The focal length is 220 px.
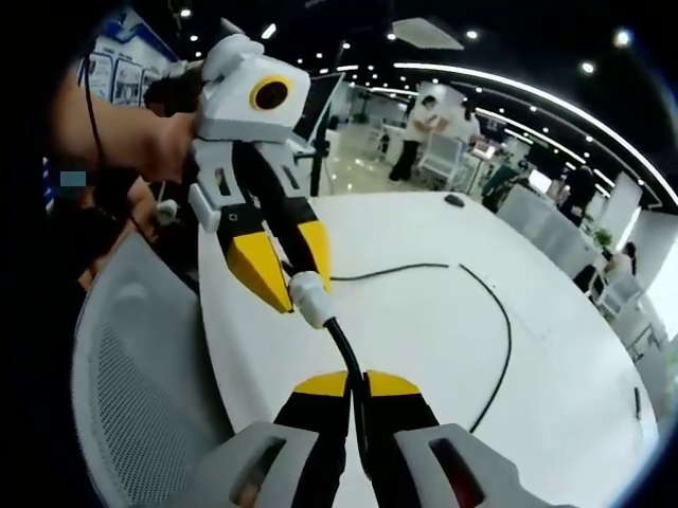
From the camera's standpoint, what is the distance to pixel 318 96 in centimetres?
51.8

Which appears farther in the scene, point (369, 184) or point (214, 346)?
point (369, 184)

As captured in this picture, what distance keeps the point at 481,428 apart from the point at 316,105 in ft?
2.67

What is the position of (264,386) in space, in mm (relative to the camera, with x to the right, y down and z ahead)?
(-106, 156, 239)

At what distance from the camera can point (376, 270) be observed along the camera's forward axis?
1.482ft

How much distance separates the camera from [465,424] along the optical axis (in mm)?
224

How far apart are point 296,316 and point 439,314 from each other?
0.25 metres

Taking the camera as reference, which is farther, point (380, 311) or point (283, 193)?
point (380, 311)

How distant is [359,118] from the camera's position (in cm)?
469.8

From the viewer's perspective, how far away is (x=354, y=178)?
10.302ft

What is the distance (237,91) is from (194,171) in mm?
63

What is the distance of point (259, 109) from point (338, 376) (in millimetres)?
180

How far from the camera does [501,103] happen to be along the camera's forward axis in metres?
3.51

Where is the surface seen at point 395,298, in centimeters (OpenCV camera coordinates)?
(8.6, 6.5, 39.8)

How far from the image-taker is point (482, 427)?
0.716ft

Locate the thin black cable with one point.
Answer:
(348, 356)

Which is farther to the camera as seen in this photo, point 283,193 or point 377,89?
point 377,89

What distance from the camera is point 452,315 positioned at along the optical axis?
388mm
